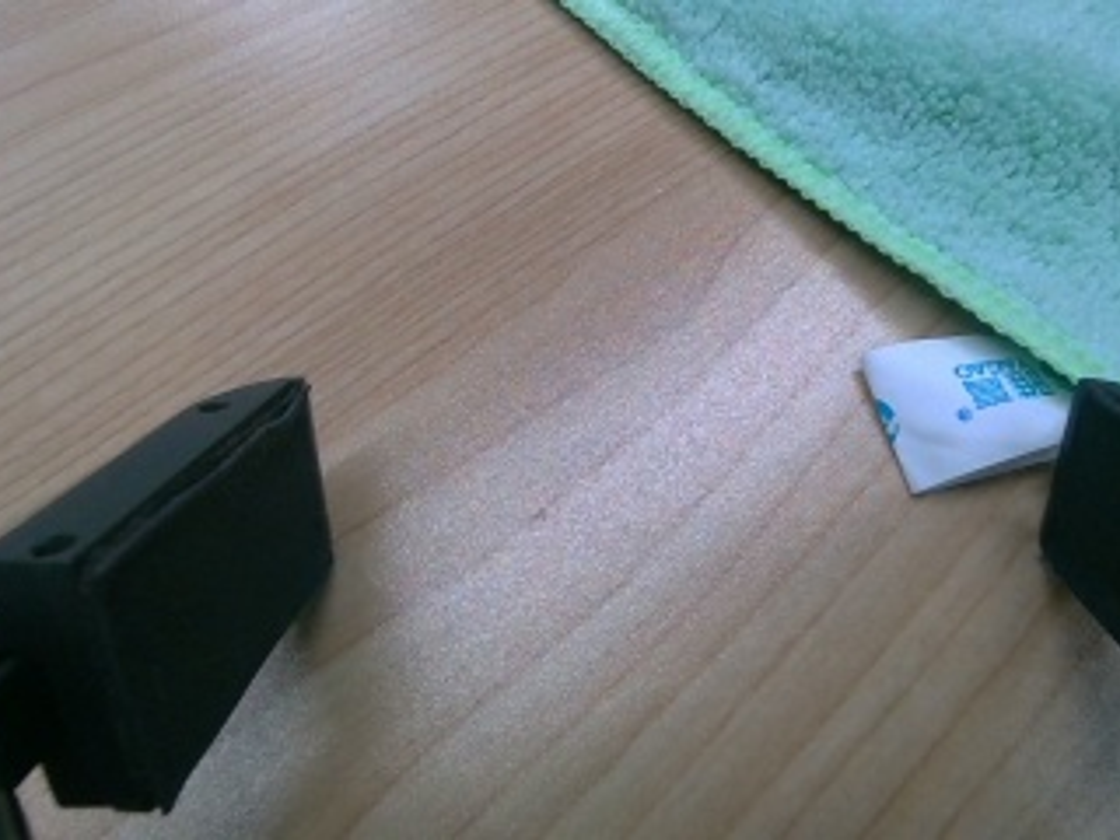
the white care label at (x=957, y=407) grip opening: 0.024 meters.
